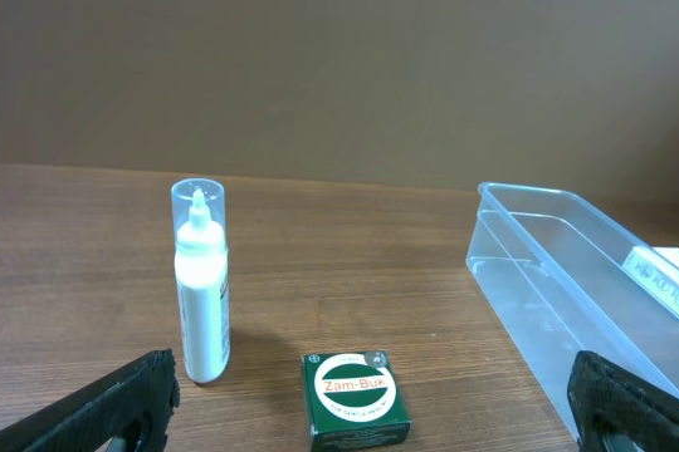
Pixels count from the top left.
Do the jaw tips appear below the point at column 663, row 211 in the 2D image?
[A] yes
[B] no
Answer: A
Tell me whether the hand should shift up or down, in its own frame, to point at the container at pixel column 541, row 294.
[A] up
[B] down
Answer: B
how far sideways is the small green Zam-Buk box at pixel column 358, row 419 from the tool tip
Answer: left by 0.4 inches
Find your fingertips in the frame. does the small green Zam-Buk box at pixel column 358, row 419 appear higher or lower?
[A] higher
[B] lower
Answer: B
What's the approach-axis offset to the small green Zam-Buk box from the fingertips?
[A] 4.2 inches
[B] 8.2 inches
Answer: A
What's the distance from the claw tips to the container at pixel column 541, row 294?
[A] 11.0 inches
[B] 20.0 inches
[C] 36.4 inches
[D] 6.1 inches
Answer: A
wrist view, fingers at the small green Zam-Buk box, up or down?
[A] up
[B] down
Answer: B
